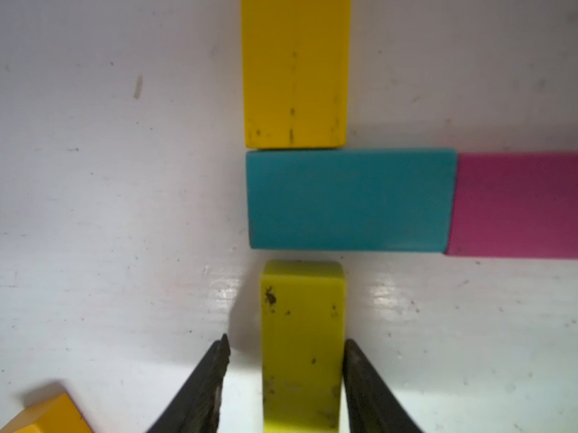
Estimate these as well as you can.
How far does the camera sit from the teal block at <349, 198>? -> About 7 centimeters
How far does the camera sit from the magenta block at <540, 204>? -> About 7 centimeters
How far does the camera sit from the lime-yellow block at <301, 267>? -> About 9 centimeters
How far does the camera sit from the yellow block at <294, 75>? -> About 7 centimeters
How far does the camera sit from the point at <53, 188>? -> About 9 centimeters
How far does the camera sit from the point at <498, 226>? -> About 7 centimeters
